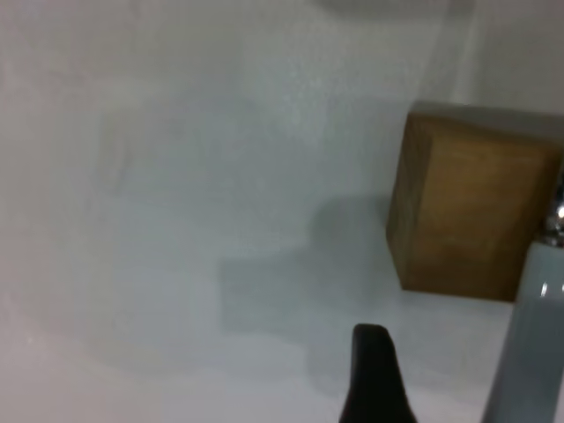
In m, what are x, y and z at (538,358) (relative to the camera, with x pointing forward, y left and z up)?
(0.104, -0.050, -0.027)

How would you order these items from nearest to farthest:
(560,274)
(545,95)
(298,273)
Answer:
1. (560,274)
2. (545,95)
3. (298,273)

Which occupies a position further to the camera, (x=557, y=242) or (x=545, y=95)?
(x=545, y=95)

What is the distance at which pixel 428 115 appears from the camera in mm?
130

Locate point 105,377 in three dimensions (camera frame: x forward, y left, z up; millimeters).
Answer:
(165, 53, -49)

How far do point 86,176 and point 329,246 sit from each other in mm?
68

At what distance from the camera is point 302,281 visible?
150 mm

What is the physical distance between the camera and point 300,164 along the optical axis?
5.45 inches

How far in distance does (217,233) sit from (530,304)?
3.09 inches

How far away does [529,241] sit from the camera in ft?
0.367

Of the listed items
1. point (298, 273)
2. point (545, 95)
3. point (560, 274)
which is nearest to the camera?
point (560, 274)

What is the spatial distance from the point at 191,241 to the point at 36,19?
67mm

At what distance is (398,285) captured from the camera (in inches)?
5.86

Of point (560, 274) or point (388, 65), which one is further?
point (388, 65)

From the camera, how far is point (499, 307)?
5.85 inches

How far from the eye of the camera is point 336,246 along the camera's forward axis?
14.5 centimetres

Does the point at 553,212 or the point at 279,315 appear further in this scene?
the point at 279,315

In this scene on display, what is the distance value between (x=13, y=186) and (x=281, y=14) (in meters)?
0.084

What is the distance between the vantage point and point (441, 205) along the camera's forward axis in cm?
11.2

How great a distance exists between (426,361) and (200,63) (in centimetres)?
10.4

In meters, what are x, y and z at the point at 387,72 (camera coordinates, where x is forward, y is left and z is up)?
(0.129, -0.026, 0.035)

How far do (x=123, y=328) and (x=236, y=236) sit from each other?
0.045 metres

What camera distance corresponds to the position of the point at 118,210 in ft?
0.480
